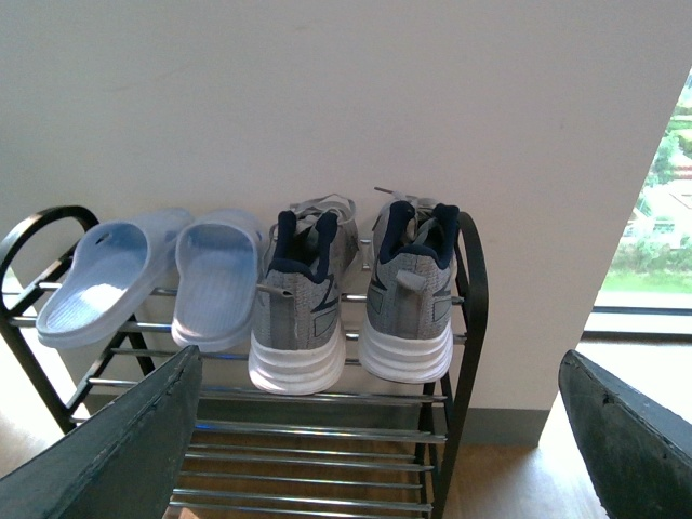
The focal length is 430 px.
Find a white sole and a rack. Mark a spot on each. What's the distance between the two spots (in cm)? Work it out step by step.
White sole: pixel (409, 361), depth ≈ 32.9 cm
Rack: pixel (322, 454), depth ≈ 79.6 cm
Offset in the image plane ≈ 29.3 cm
Depth offset = 79.6 - 32.9 = 46.7 cm
Distance = √(offset in the image plane² + depth offset²) = √(29.3² + 46.7²) = 55.1 cm
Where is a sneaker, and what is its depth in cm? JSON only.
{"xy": [296, 341], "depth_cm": 31.2}
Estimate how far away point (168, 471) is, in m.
0.084
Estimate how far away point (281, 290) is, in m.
0.282
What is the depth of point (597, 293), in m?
0.590
